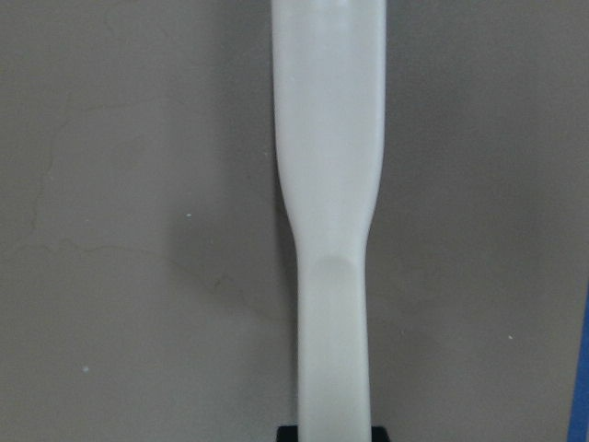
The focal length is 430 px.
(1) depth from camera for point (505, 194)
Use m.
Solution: About 0.208 metres.
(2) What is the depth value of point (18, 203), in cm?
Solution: About 21.6 centimetres.
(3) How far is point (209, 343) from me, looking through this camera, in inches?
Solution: About 8.7 inches.
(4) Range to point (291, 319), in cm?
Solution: About 21.8 centimetres.
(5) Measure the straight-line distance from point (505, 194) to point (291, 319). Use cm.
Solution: About 12.3 centimetres.
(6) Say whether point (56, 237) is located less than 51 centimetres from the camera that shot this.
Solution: Yes.
